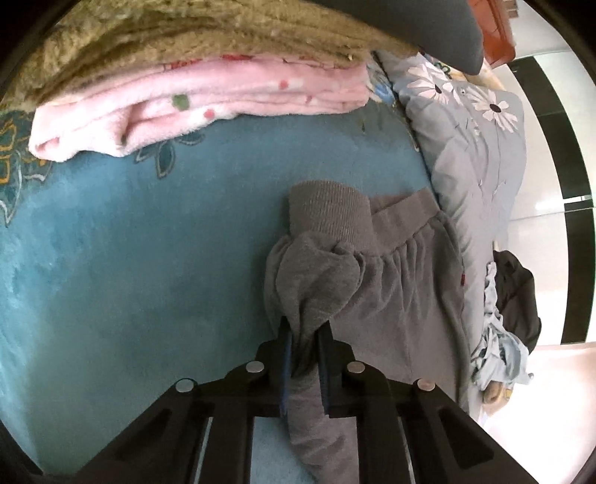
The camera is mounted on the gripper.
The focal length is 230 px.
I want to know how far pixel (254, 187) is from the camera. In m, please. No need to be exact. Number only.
0.15
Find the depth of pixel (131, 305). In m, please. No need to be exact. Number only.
0.10
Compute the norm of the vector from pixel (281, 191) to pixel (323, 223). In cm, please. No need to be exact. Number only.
4
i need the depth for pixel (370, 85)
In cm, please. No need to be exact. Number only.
29
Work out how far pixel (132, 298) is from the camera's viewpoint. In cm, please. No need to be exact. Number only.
10
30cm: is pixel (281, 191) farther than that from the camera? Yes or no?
No
